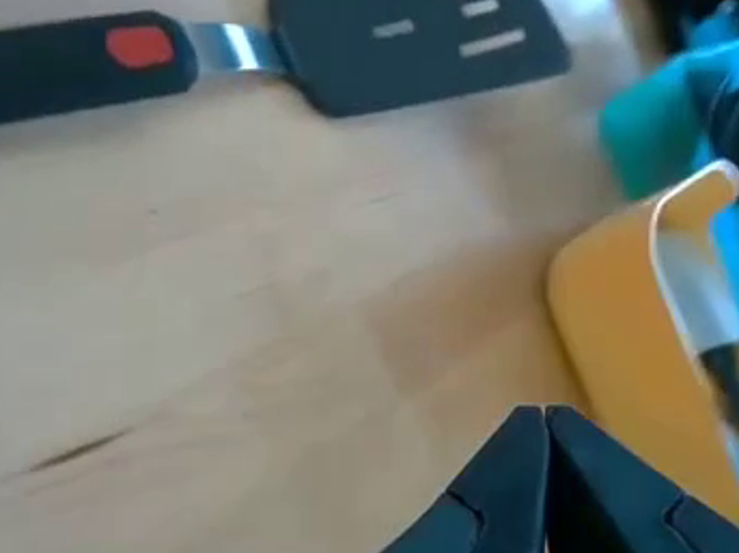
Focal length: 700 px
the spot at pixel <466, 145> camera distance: 14.8 inches
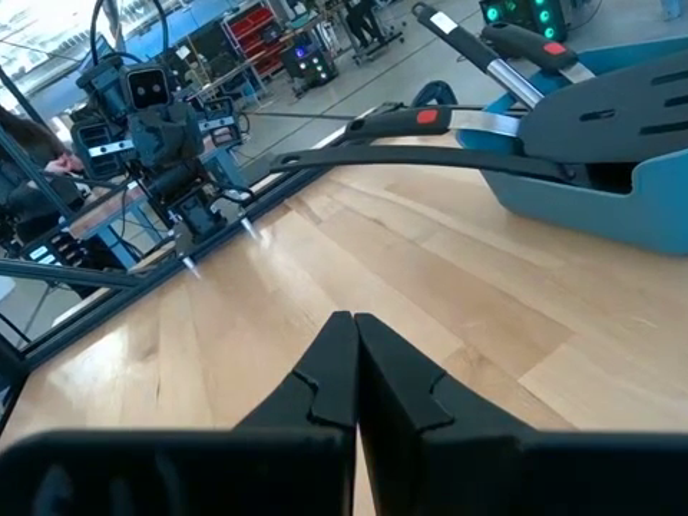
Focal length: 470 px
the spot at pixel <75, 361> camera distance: 24.3 inches
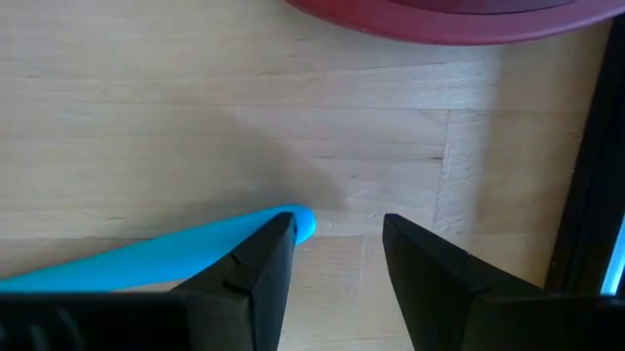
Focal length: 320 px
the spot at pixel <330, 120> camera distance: 4.0 inches
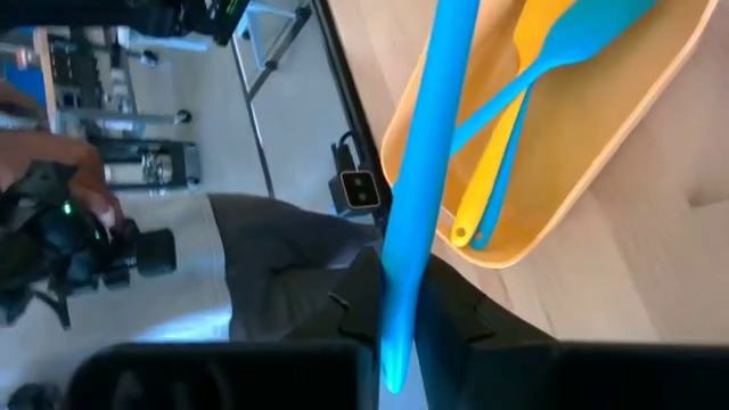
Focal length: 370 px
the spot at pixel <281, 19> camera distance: 80.2 inches
